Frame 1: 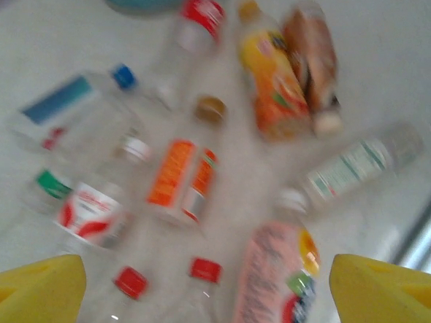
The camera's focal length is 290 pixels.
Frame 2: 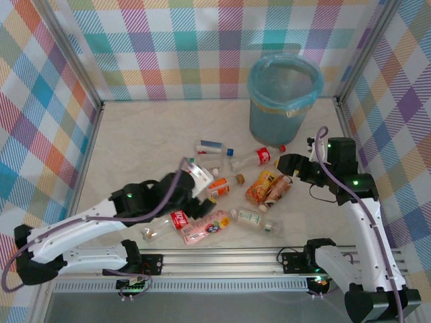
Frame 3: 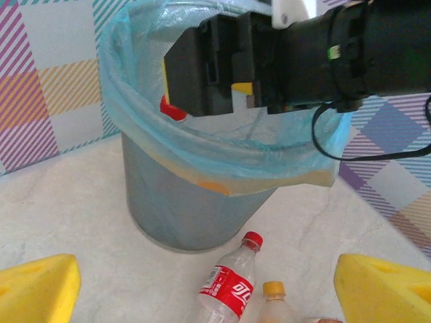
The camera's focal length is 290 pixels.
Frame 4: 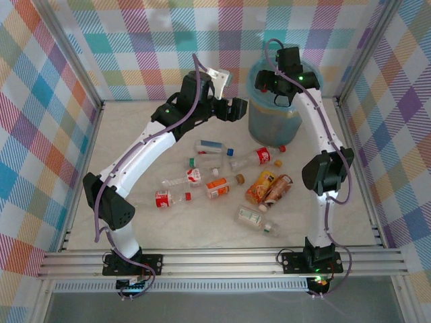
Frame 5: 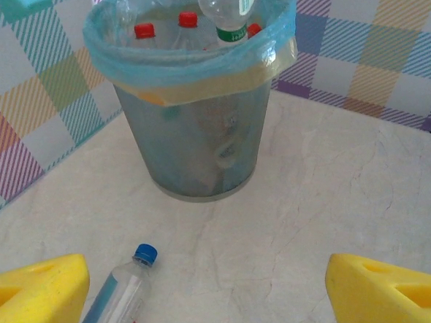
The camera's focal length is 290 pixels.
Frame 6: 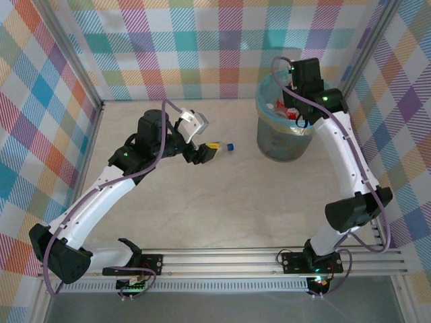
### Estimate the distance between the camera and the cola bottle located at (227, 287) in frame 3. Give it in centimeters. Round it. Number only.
37

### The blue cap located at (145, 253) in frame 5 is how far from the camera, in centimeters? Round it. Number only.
40

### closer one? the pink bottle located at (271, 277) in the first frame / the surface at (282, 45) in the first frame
pink bottle located at (271, 277) in the first frame

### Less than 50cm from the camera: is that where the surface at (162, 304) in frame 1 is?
Yes.

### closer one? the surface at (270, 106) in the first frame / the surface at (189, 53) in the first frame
surface at (270, 106) in the first frame

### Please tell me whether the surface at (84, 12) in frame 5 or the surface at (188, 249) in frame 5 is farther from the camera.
surface at (84, 12) in frame 5

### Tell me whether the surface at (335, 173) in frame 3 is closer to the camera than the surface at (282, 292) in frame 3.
Yes.

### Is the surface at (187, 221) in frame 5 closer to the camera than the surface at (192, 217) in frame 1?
No.

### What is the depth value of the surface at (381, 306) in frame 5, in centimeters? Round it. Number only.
7

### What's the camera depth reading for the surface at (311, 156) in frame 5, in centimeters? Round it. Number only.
57

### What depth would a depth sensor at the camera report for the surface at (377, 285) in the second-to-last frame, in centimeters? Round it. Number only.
7

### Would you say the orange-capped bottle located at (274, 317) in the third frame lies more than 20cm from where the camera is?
Yes.

